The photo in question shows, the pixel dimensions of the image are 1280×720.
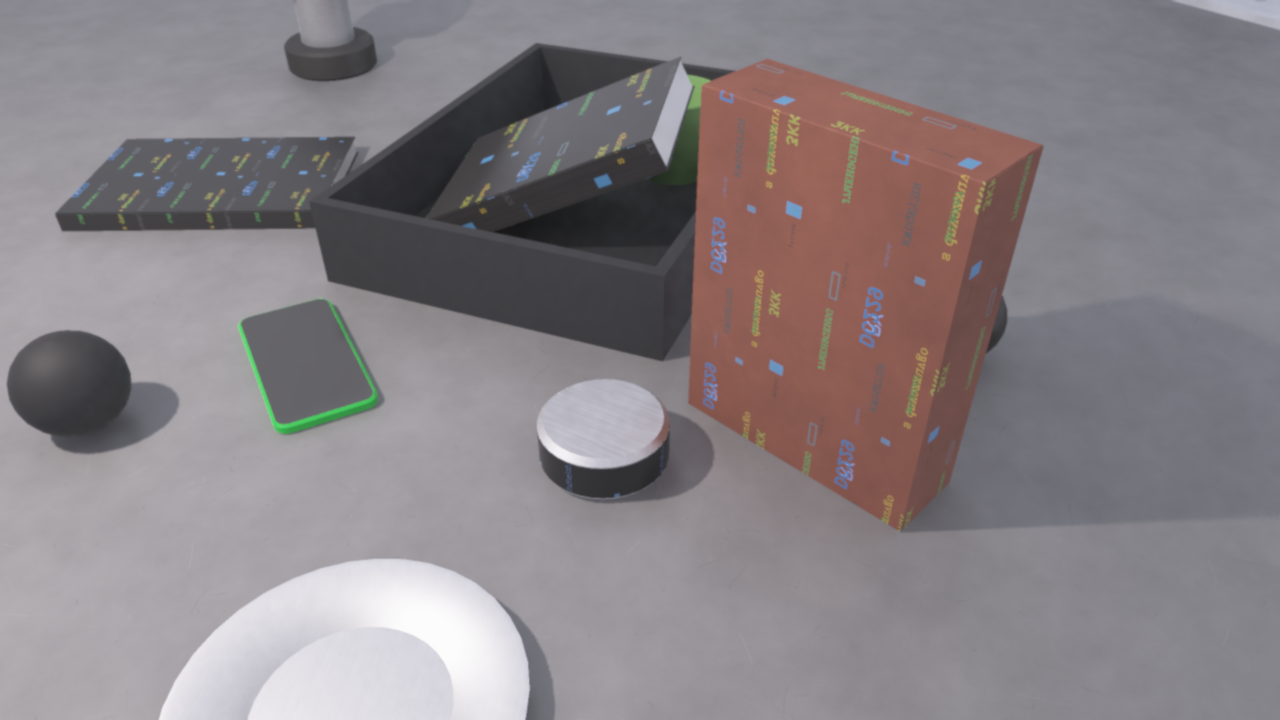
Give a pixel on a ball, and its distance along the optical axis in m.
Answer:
[69, 383], 0.594 m

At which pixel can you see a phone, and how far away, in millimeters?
(306, 366), 685 millimeters

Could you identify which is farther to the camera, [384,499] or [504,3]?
[504,3]

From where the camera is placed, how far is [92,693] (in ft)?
1.577

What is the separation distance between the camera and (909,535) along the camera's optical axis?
56.7cm

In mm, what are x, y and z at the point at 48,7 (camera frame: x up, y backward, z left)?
(517, -1382, 868)

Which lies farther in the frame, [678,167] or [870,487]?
[678,167]

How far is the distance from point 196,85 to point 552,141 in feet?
1.908

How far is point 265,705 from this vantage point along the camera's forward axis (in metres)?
0.471

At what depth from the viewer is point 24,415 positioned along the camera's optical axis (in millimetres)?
599

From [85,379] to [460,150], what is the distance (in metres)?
0.429

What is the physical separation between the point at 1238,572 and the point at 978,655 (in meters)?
0.176

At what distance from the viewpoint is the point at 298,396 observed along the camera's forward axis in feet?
2.156

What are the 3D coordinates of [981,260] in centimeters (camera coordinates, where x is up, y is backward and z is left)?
(4.9, -46.7, -16.9)

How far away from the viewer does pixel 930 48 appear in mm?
1247

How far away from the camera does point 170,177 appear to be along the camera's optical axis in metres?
0.903

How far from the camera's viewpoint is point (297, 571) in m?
0.544

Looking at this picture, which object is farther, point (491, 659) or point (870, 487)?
point (870, 487)

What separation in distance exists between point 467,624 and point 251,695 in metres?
0.111
